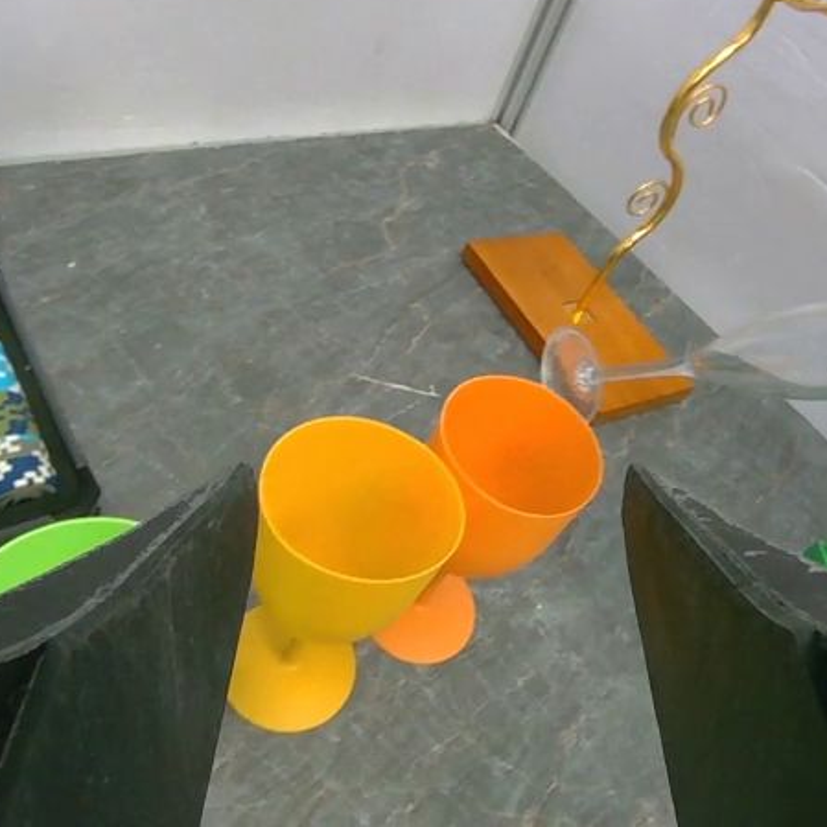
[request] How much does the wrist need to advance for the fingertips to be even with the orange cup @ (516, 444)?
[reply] Approximately 16.3 cm
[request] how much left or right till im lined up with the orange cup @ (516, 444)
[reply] Right: 3.5 cm
